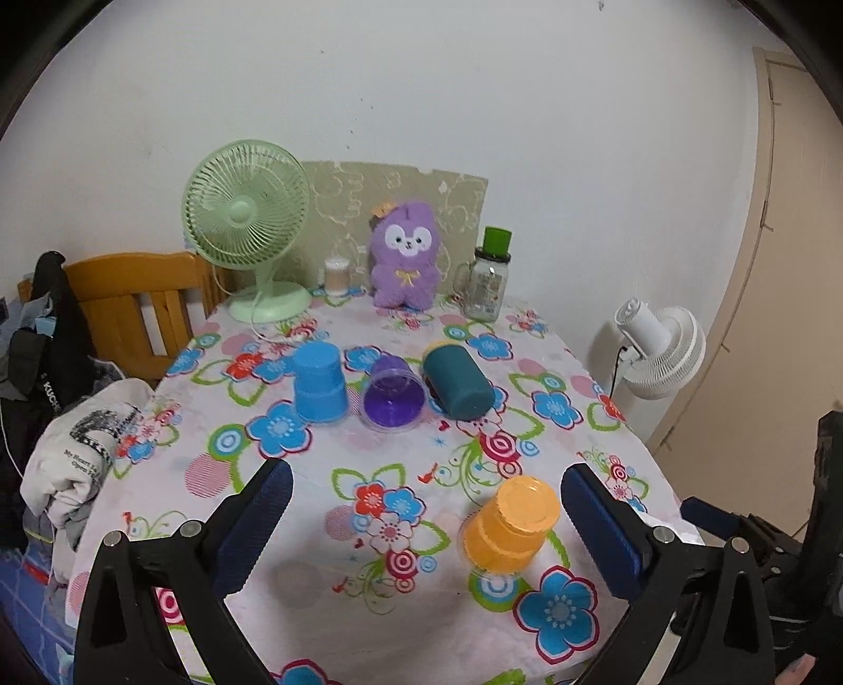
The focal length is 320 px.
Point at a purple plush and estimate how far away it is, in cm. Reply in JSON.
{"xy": [405, 243], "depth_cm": 59.9}
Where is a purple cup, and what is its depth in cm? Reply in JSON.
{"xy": [393, 393], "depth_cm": 41.2}
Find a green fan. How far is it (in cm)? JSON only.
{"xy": [247, 196], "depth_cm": 38.1}
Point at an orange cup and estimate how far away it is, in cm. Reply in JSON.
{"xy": [505, 536], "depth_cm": 21.1}
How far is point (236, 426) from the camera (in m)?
0.339
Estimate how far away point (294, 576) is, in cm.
21.4
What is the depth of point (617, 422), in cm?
43.5
